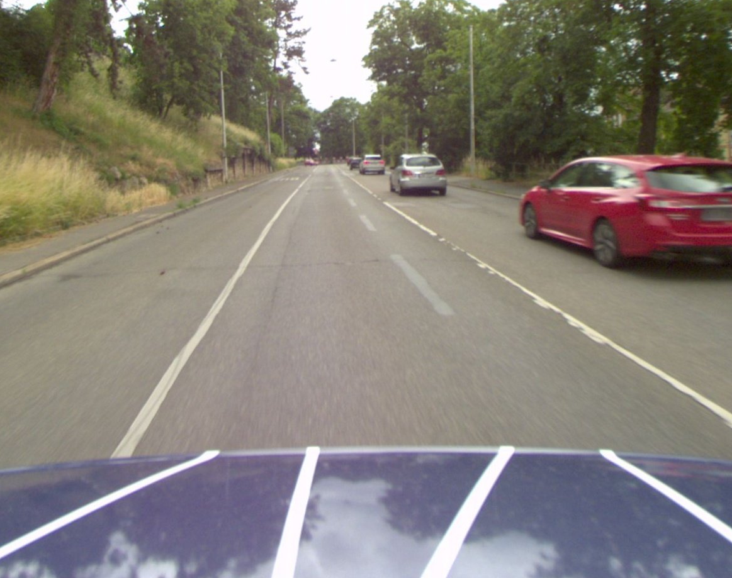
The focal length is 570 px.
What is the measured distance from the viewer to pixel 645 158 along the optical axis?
17.6 m

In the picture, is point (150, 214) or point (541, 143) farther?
point (541, 143)

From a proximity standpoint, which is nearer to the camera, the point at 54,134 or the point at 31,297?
the point at 31,297

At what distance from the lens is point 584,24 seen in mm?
18281

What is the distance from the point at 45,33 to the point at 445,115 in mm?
29262

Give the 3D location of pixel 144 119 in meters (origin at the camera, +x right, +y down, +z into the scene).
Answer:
(-11.34, -8.51, 27.31)

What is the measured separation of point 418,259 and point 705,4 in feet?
54.5

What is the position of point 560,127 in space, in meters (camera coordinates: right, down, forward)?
(7.91, -6.63, 23.38)

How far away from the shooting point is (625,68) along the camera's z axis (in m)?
15.9

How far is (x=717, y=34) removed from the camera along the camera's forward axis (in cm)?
1502

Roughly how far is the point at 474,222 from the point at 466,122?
23817 millimetres

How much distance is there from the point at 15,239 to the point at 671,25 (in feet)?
57.4

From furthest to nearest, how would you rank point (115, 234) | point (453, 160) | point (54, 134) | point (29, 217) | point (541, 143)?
point (453, 160) → point (541, 143) → point (54, 134) → point (115, 234) → point (29, 217)

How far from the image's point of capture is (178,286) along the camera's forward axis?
7769 millimetres

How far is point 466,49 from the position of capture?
3814 centimetres

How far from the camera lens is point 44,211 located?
1123 centimetres

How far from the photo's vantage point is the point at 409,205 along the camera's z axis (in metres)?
18.6

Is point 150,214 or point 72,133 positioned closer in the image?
point 150,214

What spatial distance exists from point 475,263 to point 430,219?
5.86m

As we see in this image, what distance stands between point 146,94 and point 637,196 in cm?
2749

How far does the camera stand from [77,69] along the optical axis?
23.1m

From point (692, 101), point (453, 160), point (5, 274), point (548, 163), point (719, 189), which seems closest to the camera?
point (719, 189)

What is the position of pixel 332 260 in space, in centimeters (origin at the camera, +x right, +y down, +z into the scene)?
(-57, -49, 940)
